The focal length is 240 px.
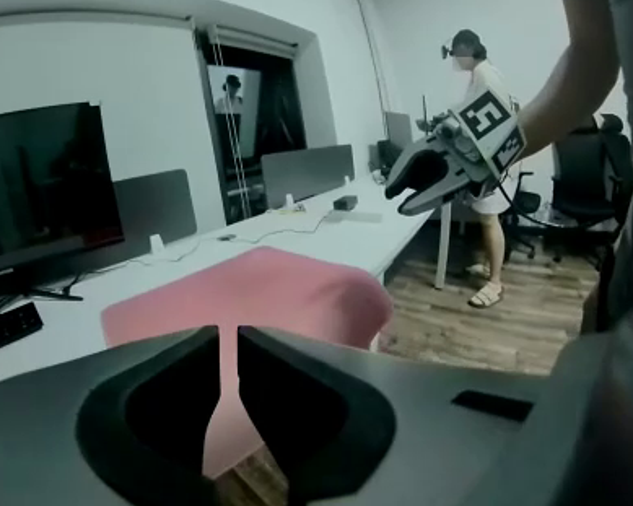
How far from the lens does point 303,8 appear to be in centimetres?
114.8

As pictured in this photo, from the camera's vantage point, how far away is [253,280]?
494 mm

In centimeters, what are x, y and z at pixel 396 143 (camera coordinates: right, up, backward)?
(63.9, 79.4, -180.0)

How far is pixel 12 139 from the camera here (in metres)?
0.21

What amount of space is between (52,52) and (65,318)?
90.0 centimetres

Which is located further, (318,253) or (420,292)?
(420,292)

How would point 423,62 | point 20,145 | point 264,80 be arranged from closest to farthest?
point 20,145 → point 264,80 → point 423,62

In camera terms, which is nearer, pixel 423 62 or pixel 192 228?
pixel 192 228

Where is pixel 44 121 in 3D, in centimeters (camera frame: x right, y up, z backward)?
(-55.5, 26.6, -25.5)

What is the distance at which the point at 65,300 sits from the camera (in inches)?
14.98

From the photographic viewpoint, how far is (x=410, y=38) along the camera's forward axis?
1.99 meters

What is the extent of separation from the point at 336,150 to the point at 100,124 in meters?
1.23

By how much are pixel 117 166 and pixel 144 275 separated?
0.47 metres

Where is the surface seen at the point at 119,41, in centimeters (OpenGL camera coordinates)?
(-69.2, 80.5, -50.3)

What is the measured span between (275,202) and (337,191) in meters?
0.43

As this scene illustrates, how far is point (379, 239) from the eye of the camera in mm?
669

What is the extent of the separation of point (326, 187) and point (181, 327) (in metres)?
1.15

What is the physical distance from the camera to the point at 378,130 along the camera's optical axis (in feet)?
6.95

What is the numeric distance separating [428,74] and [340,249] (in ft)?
8.24

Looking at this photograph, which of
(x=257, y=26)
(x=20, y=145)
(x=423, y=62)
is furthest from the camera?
(x=423, y=62)

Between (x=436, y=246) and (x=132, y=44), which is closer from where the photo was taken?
(x=132, y=44)

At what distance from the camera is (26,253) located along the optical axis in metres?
0.30

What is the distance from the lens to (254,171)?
53.12 inches
